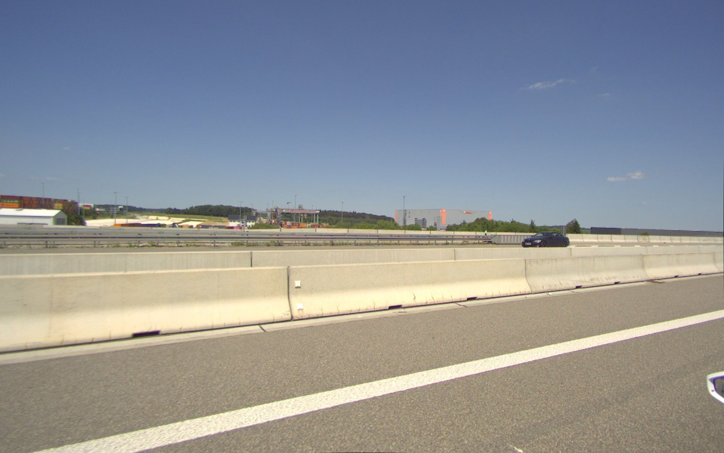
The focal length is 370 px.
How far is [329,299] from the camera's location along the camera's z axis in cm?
632

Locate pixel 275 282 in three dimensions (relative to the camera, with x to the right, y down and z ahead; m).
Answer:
(-1.42, 0.82, 5.93)

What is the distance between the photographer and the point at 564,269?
9962 millimetres

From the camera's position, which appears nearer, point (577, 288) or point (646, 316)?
point (646, 316)

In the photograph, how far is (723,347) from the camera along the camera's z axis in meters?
4.97

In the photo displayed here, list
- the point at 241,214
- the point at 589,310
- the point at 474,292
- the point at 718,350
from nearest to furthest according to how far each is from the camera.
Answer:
the point at 718,350 < the point at 589,310 < the point at 474,292 < the point at 241,214

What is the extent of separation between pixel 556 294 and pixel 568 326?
10.2 ft

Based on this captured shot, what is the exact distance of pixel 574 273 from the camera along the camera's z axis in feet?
33.5

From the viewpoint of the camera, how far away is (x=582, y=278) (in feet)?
33.8

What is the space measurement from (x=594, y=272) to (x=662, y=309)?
355 centimetres

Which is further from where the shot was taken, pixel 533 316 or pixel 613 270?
pixel 613 270

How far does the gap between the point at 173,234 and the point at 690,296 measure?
22743 millimetres

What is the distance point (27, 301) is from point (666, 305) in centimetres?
1070

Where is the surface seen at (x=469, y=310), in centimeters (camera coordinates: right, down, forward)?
(192, 143, 680)

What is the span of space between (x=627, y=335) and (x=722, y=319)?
2.60 m

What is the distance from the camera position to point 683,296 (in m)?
8.73

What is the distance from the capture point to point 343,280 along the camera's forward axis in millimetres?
6567

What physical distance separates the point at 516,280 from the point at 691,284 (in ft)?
19.6

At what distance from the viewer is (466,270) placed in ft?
26.7

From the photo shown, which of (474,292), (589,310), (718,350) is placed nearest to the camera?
(718,350)

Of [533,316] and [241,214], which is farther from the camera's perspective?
[241,214]

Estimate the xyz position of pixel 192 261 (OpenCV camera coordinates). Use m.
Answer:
(-3.48, 0.63, 7.49)

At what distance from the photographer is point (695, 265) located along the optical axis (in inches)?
564
